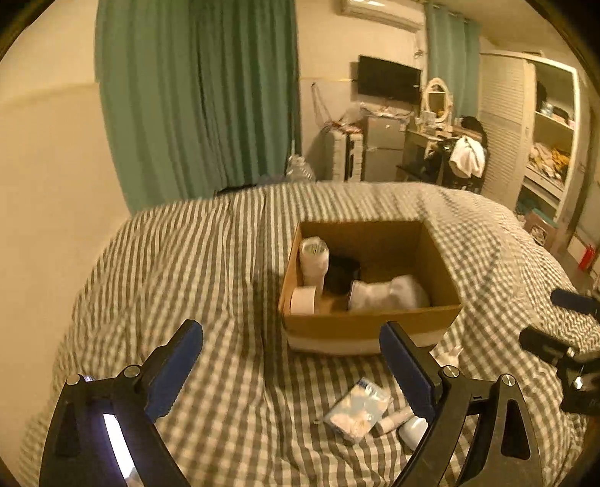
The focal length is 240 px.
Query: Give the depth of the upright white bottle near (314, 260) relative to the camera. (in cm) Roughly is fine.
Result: The upright white bottle near (314, 260) sits about 32 cm away.
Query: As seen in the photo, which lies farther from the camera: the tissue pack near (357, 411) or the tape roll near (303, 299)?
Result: The tape roll sits farther back.
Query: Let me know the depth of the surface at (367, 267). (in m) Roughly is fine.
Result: The surface at (367, 267) sits about 0.39 m away.
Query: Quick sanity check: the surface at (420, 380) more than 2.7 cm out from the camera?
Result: yes
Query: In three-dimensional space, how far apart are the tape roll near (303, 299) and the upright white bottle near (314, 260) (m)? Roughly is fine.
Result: Somewhere around 0.06 m.
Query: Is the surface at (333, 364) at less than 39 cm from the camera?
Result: yes
